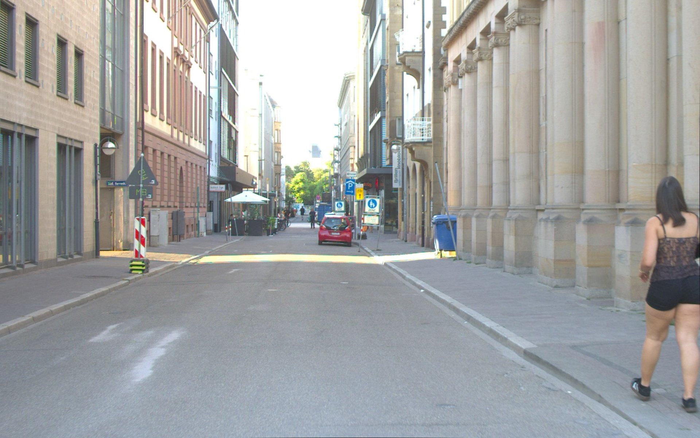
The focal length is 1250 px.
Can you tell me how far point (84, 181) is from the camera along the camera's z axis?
114 feet

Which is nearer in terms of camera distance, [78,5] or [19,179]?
[19,179]

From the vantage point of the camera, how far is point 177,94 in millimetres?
56315

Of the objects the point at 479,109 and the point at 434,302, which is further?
the point at 479,109

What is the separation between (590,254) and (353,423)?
13.3m

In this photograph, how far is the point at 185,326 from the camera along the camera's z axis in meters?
15.8

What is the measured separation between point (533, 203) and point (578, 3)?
5.84 m

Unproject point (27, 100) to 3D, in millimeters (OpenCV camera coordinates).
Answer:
(-7175, -2536, 27982)

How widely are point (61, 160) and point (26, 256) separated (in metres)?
4.13

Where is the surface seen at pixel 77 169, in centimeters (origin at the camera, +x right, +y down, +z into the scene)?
(-755, -126, 3484)

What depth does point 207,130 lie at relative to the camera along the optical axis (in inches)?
2786

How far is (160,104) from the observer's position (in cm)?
5031

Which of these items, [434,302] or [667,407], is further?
[434,302]

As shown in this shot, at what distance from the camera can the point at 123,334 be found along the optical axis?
1527cm

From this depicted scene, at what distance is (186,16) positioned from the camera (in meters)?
60.9

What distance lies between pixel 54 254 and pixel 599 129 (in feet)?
50.0

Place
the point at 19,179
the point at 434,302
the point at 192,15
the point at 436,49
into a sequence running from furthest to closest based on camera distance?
1. the point at 192,15
2. the point at 436,49
3. the point at 19,179
4. the point at 434,302

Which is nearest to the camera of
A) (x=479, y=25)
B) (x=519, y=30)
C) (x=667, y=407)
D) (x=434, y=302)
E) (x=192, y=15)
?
(x=667, y=407)

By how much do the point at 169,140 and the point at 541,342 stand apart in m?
40.8

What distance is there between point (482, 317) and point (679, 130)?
387 cm

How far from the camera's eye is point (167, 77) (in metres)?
53.3

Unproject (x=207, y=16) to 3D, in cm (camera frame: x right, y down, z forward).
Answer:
(-790, -1112, 7067)

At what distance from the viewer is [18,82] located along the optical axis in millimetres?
27236
